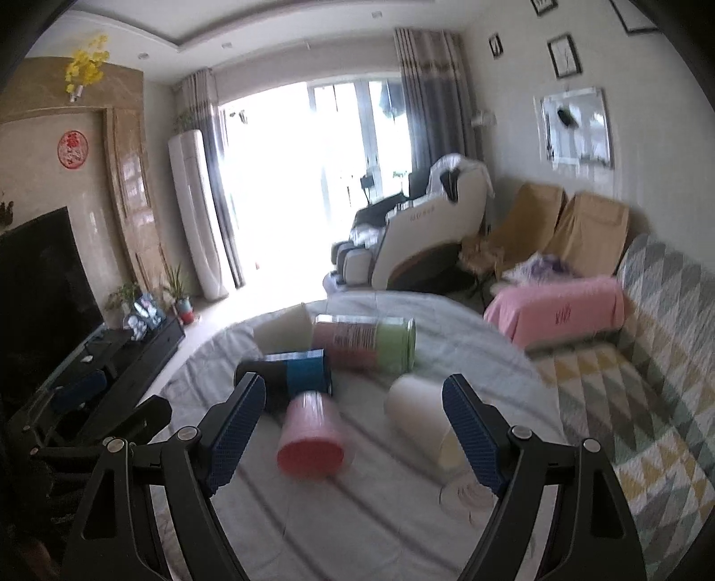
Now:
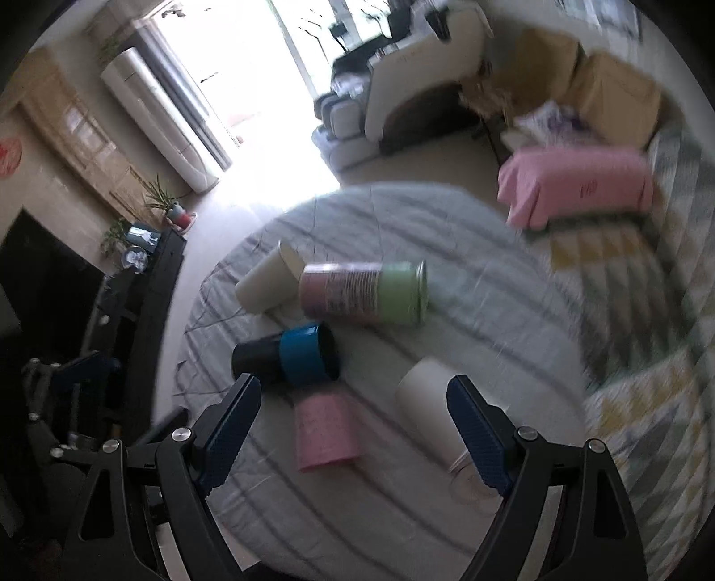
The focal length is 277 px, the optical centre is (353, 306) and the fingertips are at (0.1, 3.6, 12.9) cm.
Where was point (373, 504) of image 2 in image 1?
[350, 518]
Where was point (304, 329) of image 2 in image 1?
[312, 351]
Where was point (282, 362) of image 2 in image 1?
[287, 374]
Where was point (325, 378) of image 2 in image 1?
[323, 391]
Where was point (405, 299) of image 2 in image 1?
[398, 339]
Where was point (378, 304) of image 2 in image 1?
[376, 343]
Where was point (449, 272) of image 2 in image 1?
[433, 343]
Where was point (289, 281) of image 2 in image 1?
[303, 328]
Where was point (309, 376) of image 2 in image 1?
[309, 387]
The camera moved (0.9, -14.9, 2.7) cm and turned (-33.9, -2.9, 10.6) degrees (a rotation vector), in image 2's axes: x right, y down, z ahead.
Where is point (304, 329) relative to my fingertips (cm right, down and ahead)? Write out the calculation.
Same point in image 1: (312, 351)
Lens distortion: small
Without the rotation = (312, 351) rotated by (33.9, 2.9, -10.6) degrees = (317, 186)
Parallax in y = 186 - 329 = -143 px
Pixels from centre = 186 - 306 = -120 px
Depth = (focal length * move down - pixels from centre * move ahead) / parallax = (277 * (-14.9) - (-120) * 2.7) / (-143) = (-4127.3 - (-324)) / (-143) = -3803.3 / (-143) = 26.6 cm
Right of the camera = (x - centre x) * depth / focal length = (304 - 353) * 26.6 / 277 = -4.7 cm
Down from the camera = (y - centre y) * depth / focal length = (329 - 306) * 26.6 / 277 = 2.2 cm
From the fingertips = (right, down, depth) - fingertips = (-4.7, 2.2, 26.6) - (0.1, 3.6, 12.9) = (-4.8, -1.4, 13.7) cm
Would the fingertips close on that exact spot? no
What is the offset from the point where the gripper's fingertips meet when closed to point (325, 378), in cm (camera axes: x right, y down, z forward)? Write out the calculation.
Same point in image 1: (323, 391)
Lens distortion: small
Without the rotation = (323, 391) rotated by (33.9, 2.9, -10.6) degrees = (338, 226)
Parallax in y = 226 - 378 = -152 px
Pixels from centre = 226 - 306 = -80 px
Depth = (focal length * move down - pixels from centre * move ahead) / parallax = (277 * (-14.9) - (-80) * 2.7) / (-152) = (-4127.3 - (-216)) / (-152) = -3911.3 / (-152) = 25.7 cm
Right of the camera ~ -2.7 cm
Down from the camera ~ 6.9 cm
From the fingertips = (right, down, depth) - fingertips = (-2.7, 6.9, 25.7) - (0.1, 3.6, 12.9) = (-2.8, 3.3, 12.8) cm
Would the fingertips close on that exact spot? no
